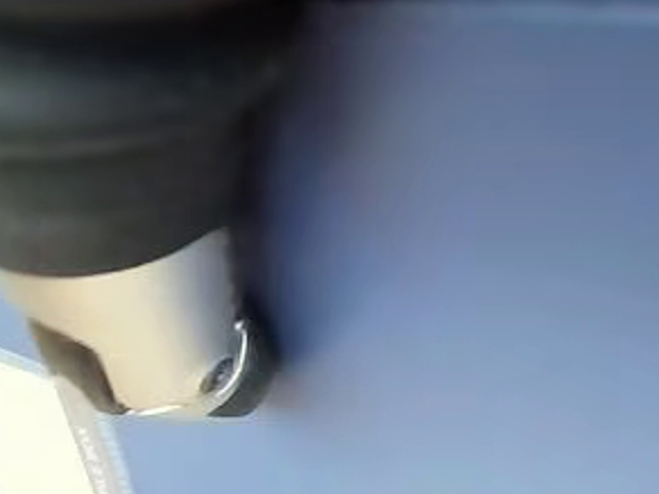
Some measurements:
<question>Distance from camera to the spot at (x=198, y=223): does it exceed 0.04 m?</question>
<answer>Yes</answer>
<question>Could you tell me how far apart the spot at (x=433, y=318) and the spot at (x=166, y=338) really are? Give it in m.</question>
<answer>0.035</answer>
<question>Straight-line distance, the spot at (x=417, y=109) to the spot at (x=623, y=252)? Give it in m.</question>
<answer>0.030</answer>
<question>Tell me the distance between the spot at (x=198, y=223) and the spot at (x=560, y=128). Give it in m.</question>
<answer>0.044</answer>
<question>Which one is closer up, the spot at (x=433, y=318) or the spot at (x=560, y=128)?</question>
<answer>spot at (x=560, y=128)</answer>
<question>What is the distance between the camera and the spot at (x=417, y=109)? Give it in m.</question>
<answer>0.084</answer>
<question>From the camera, how far is the spot at (x=623, y=252)? Give it in m.</question>
<answer>0.080</answer>
<question>I want to know how far the spot at (x=207, y=268) is from the camera. Give it in m.</question>
<answer>0.094</answer>
